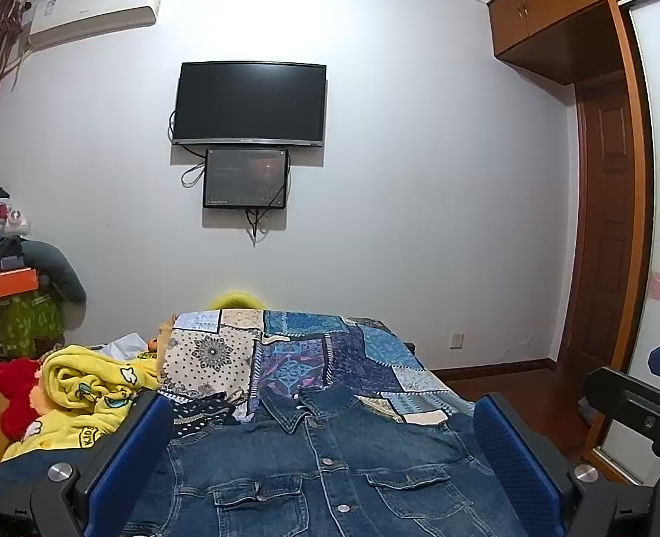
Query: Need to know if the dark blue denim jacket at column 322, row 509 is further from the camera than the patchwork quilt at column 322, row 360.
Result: nope
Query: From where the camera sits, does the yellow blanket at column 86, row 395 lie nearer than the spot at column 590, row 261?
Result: yep
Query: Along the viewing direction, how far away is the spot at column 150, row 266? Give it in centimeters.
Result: 165.1 cm
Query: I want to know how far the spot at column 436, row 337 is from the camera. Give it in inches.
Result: 78.7 in
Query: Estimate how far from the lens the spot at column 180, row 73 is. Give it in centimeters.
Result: 147.6 cm
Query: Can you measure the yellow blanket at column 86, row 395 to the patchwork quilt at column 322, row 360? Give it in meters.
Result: 0.553 m
